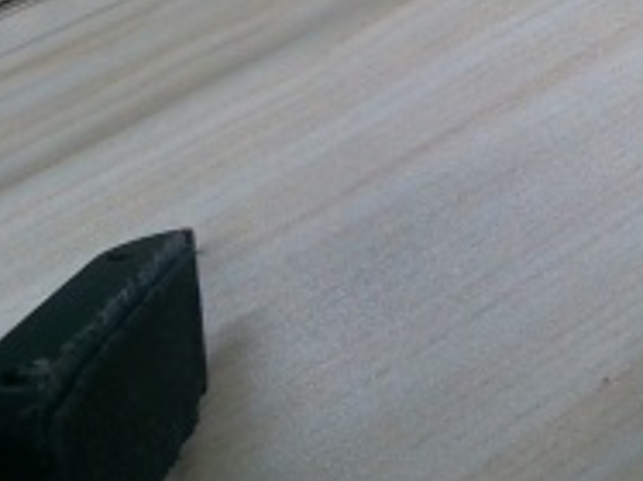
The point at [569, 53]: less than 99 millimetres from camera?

No.

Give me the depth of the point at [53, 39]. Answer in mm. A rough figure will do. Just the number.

146

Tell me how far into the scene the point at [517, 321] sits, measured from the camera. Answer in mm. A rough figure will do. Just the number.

108

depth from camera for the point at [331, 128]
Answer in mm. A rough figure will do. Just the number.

129

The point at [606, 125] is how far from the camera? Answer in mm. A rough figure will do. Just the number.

122

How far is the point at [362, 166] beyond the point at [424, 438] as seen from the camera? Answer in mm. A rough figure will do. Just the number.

21

